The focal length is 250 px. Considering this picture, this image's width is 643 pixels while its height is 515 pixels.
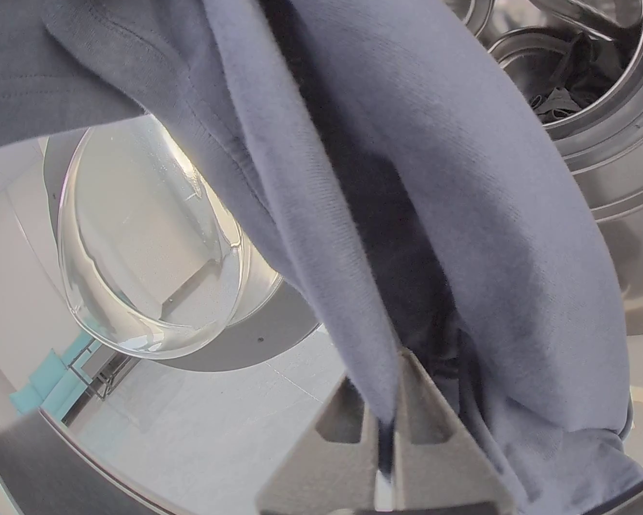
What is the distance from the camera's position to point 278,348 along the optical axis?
0.341 m

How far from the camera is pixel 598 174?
125 mm

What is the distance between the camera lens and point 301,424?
0.532 meters

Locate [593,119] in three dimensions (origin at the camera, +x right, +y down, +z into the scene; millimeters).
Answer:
(247, -120, 120)

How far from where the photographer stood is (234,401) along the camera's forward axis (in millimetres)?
752

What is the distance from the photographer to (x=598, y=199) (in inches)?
5.40

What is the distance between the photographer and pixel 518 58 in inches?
9.99

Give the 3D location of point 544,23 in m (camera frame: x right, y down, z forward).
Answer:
(0.333, -0.361, 0.180)

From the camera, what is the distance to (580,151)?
0.126 meters

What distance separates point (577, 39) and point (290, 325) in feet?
1.792

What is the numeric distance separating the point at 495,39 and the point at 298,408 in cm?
86.8

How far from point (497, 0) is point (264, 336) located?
24.62 inches

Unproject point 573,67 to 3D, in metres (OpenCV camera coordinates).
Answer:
(0.321, -0.242, 0.160)

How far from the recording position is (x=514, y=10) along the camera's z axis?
0.646 ft

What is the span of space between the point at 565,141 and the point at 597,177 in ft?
0.154

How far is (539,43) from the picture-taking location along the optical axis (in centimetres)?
20.9
